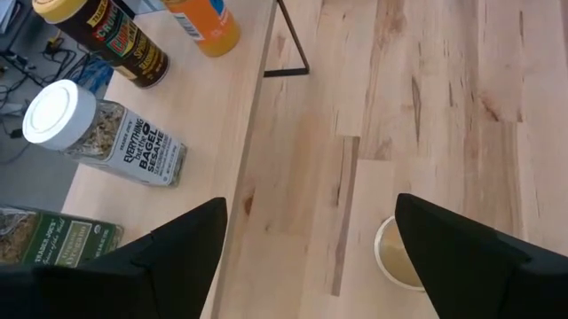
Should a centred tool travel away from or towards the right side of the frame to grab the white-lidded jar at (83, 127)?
Away from.
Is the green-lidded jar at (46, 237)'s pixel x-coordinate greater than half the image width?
No.
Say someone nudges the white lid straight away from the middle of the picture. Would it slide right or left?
Left.
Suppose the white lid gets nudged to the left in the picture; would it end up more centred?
No.
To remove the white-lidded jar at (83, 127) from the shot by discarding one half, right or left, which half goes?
Left.
